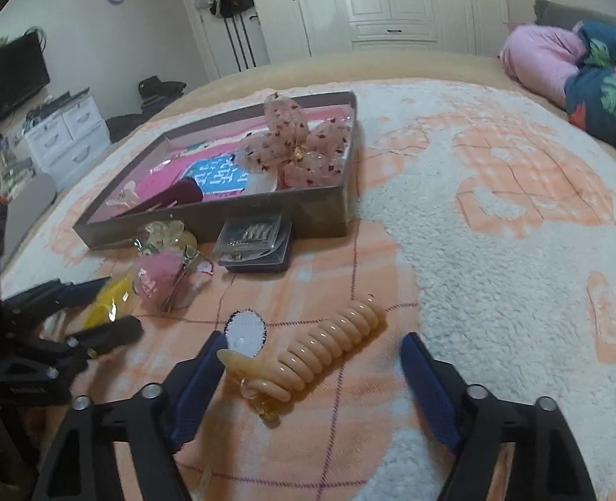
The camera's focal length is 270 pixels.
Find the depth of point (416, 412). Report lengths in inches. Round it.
The camera is 3 in from point (416, 412).
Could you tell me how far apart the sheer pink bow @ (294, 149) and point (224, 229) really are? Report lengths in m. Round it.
I get 0.09 m.
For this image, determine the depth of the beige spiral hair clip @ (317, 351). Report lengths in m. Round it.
The camera is 0.11 m from the beige spiral hair clip @ (317, 351).
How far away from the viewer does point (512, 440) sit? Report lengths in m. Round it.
That's 0.05 m.
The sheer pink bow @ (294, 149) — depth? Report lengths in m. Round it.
Somewhere near 0.20 m.
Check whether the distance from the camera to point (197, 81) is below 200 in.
yes
